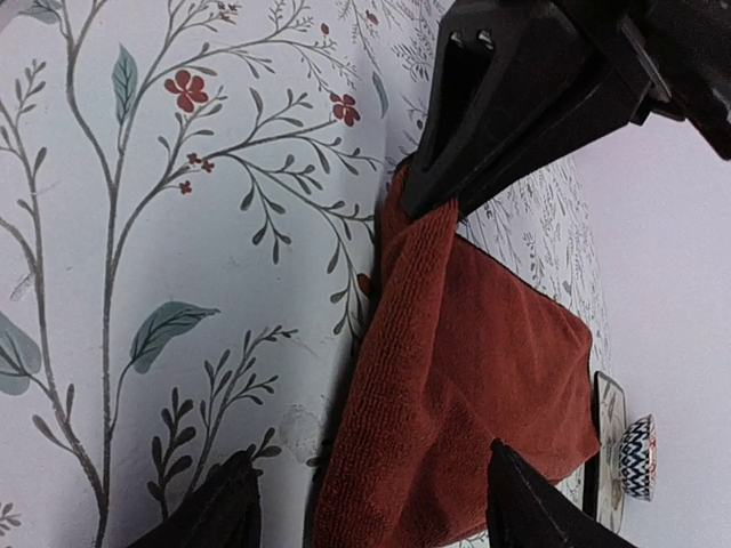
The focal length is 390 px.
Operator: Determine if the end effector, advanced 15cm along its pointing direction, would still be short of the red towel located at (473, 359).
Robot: No
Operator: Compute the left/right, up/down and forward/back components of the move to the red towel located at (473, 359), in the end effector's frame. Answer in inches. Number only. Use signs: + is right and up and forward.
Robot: (+2, -1, +3)
